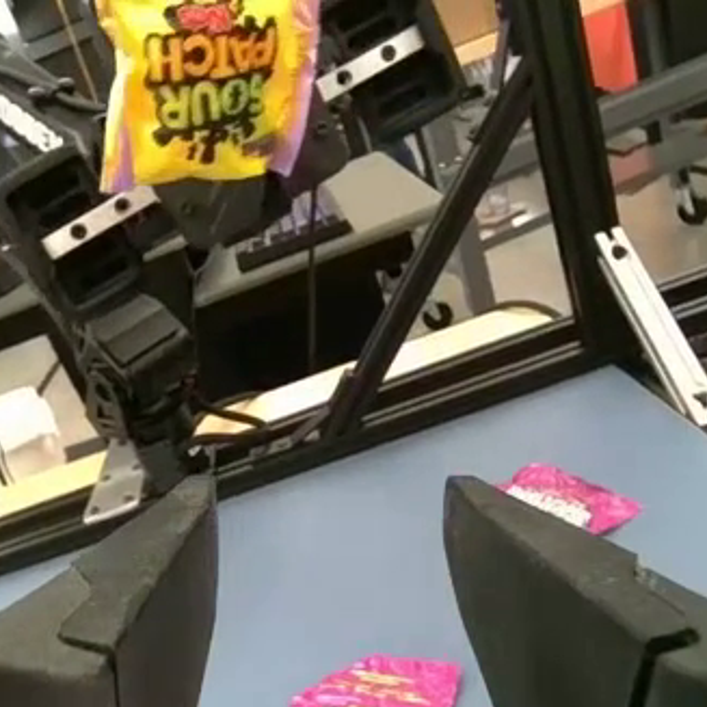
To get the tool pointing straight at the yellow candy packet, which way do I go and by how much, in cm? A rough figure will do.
That's 2 cm to the left and 8 cm up.
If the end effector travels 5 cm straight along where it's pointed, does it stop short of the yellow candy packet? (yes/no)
Yes
